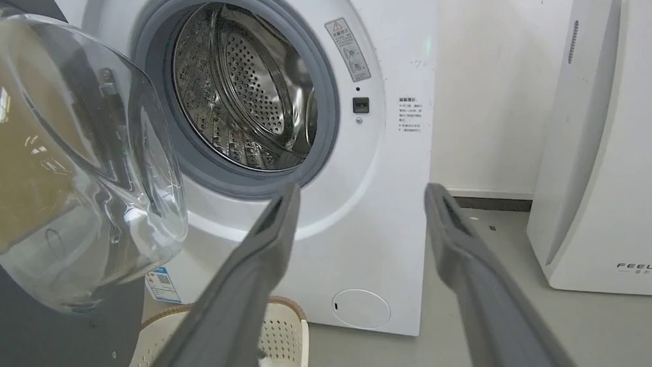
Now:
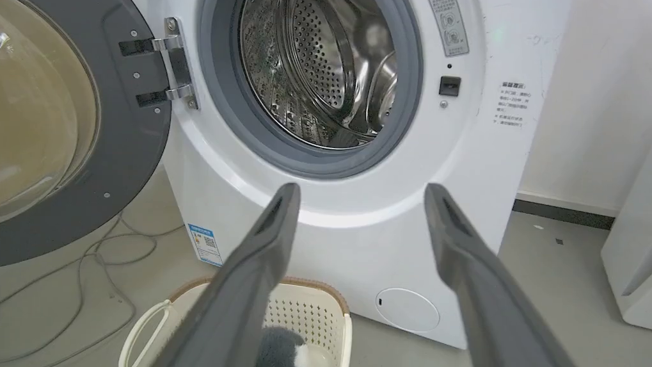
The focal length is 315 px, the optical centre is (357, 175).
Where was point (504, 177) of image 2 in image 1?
[416, 174]
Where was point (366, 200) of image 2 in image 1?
[309, 212]
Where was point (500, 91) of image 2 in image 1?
[398, 105]
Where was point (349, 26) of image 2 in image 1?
[280, 58]
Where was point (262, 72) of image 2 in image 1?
[201, 107]
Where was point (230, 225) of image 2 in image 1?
[183, 259]
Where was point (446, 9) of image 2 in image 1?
[347, 44]
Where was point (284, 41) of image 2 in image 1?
[220, 76]
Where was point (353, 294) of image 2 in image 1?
[309, 303]
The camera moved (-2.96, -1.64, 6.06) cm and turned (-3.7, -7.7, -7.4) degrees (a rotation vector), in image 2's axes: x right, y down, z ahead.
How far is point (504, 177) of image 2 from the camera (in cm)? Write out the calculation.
Match in image 1: (416, 174)
Lens distortion: small
Without the rotation = (416, 174) rotated by (3.7, 7.7, 7.4) degrees = (462, 164)
Shift in x = 462 − 504 = -42 px
Pixels from centre = 462 − 357 = 105 px
Depth = (focal length × move right − pixels from centre × move ahead) / shift = (315 × (-2.96) − 105 × 6.06) / (-42) = (-932.4 − 636.3) / (-42) = -1568.7 / (-42) = 37.4 cm
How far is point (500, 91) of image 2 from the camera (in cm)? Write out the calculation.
Match in image 1: (398, 105)
Lens distortion: small
Without the rotation = (398, 105) rotated by (3.7, 7.7, 7.4) degrees = (454, 90)
Shift in x = 454 − 500 = -46 px
Pixels from centre = 454 − 357 = 97 px
Depth = (focal length × move right − pixels from centre × move ahead) / shift = (315 × (-2.96) − 97 × 6.06) / (-46) = (-932.4 − 587.82) / (-46) = -1520.22 / (-46) = 33.0 cm
